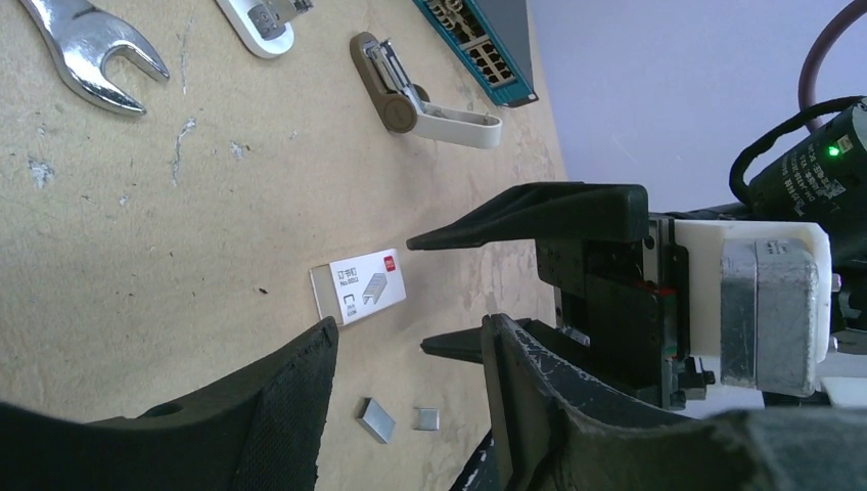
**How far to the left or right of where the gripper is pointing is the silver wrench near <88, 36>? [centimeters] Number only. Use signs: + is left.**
+10.8

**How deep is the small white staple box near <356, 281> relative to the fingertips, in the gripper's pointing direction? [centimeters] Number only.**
5.7

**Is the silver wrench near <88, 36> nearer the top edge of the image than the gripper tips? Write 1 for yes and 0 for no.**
1

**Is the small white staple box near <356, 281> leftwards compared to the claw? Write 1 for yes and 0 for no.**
1

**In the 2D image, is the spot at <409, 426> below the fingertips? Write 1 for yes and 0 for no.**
1

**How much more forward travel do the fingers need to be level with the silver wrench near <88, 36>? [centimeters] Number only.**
6.7

